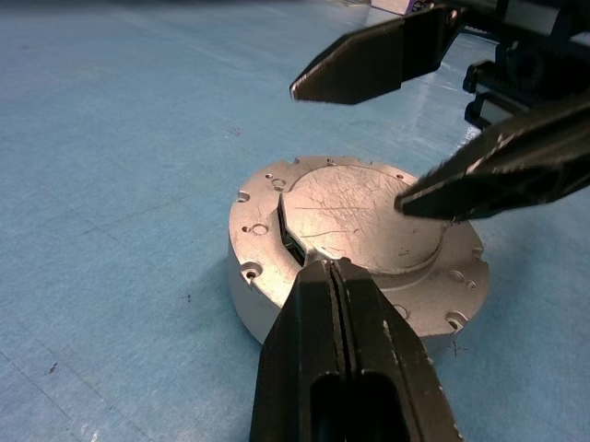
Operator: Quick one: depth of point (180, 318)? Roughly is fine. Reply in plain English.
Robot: Roughly 0.13 metres.
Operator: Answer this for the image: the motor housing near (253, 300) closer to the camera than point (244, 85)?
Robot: Yes
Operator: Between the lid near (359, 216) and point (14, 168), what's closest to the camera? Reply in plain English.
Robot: The lid near (359, 216) sits closer.
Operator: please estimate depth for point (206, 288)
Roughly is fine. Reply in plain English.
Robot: The camera is 0.14 metres from point (206, 288).
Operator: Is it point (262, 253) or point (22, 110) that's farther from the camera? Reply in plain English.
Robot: It's point (22, 110).
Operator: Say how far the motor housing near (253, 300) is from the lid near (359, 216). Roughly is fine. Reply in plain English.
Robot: Approximately 0.05 metres.
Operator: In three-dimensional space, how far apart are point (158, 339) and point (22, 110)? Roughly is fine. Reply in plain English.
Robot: Looks like 0.19 metres.
